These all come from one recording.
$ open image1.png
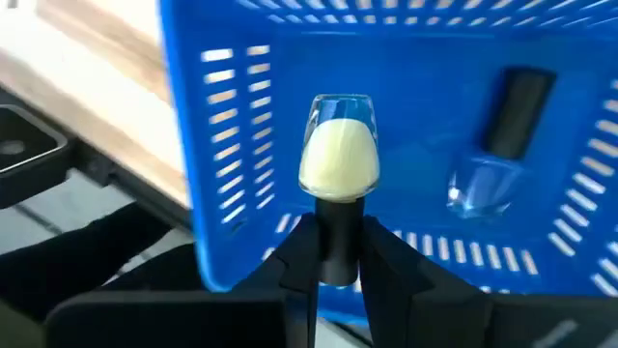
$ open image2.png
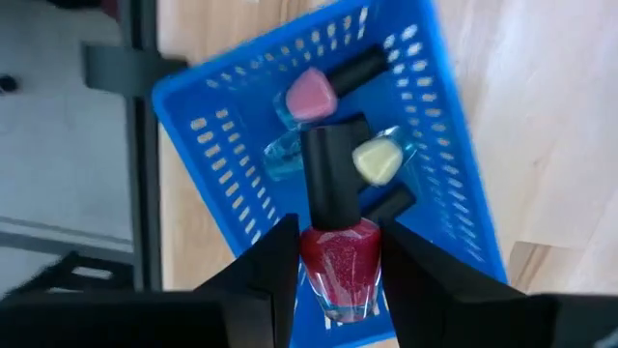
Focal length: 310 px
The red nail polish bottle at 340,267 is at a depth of 9 cm.
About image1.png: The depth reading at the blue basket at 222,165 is 12 cm.
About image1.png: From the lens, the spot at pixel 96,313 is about 3 cm away.
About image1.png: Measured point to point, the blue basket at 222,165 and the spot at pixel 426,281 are 9 cm apart.
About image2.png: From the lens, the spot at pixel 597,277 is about 20 cm away.
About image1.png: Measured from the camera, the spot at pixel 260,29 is 12 cm away.
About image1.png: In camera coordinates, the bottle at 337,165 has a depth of 9 cm.
